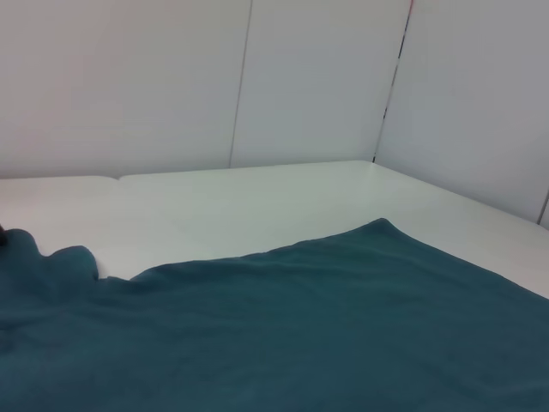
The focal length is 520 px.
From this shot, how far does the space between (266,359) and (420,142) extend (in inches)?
31.47

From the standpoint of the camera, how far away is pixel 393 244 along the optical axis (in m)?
0.689

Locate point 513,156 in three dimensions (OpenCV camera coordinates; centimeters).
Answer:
(42.1, -9.2, 94.8)

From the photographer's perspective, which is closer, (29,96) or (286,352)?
(286,352)

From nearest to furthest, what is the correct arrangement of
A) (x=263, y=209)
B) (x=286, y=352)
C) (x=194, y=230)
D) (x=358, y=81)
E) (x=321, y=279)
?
(x=286, y=352)
(x=321, y=279)
(x=194, y=230)
(x=263, y=209)
(x=358, y=81)

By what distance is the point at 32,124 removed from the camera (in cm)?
72.1

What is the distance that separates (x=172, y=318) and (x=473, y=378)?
251mm

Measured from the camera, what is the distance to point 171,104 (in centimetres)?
83.9

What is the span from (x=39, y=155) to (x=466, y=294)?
0.595 meters

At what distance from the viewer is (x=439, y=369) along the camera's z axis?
0.432 metres

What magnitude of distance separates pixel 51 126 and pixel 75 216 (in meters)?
0.192

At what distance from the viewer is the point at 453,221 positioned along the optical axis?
84.8 cm

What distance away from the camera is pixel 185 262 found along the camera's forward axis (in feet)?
1.717

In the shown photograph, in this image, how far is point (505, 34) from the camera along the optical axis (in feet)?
3.068

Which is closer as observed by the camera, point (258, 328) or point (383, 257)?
point (258, 328)

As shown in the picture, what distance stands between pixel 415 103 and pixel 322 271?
2.120ft

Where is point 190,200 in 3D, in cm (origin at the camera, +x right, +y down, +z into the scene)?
(-12.8, -1.0, 73.9)

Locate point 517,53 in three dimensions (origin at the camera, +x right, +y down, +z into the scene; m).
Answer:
(0.417, -0.270, 0.923)

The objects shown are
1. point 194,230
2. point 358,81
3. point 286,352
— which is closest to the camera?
point 286,352

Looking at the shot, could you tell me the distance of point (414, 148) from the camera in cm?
111.1

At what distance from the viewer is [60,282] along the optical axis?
453mm

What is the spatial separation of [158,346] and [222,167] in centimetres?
58.4

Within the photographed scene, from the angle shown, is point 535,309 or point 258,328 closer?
point 258,328
